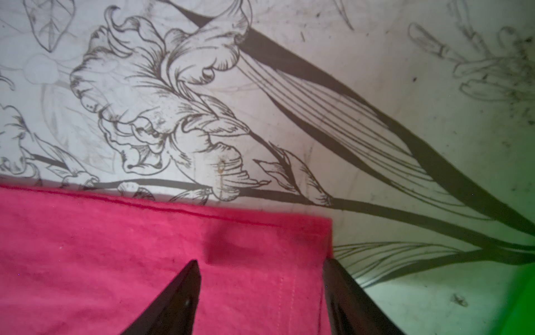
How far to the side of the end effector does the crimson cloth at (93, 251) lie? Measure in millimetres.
Left: 101 millimetres.
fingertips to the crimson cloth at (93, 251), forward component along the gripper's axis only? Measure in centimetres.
About 1.4 centimetres.
